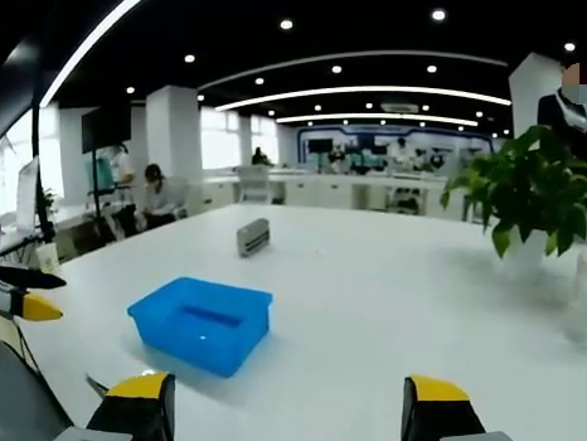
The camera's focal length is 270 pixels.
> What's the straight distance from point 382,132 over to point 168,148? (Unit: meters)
4.06
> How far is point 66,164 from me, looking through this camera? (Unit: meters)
3.06
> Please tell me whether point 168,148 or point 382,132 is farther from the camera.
point 382,132
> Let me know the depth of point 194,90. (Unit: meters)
4.10
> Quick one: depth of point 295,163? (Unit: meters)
6.22
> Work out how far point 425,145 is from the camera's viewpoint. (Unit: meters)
4.69
